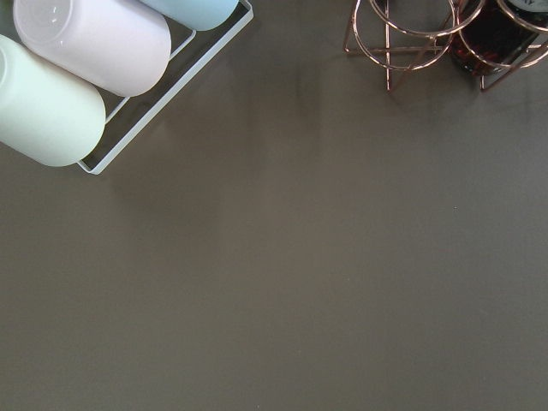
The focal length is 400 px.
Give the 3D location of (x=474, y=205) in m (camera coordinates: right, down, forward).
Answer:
(0.192, -0.003, 0.381)

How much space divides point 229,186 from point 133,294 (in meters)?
0.143

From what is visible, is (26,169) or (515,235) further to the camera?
(26,169)

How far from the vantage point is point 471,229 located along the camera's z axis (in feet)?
1.246

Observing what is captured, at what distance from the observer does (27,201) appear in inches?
15.87

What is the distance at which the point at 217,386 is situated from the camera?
383 millimetres

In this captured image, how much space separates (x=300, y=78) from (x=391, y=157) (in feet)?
0.390

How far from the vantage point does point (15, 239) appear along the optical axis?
401 millimetres

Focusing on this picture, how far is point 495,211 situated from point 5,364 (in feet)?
1.650

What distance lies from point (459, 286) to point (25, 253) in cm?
42.8

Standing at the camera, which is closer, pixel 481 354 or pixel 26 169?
pixel 481 354

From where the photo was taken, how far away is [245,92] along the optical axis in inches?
15.69

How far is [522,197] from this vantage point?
1.244ft

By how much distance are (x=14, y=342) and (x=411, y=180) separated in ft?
1.392

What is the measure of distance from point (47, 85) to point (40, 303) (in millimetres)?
236

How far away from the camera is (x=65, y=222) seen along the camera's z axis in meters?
0.400

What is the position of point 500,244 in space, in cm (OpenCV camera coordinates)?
(21.5, 3.5, 37.8)

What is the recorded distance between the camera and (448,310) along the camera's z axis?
1.237 feet

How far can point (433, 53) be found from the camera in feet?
1.279

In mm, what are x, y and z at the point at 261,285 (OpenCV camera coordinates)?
(-13, 76, 387)
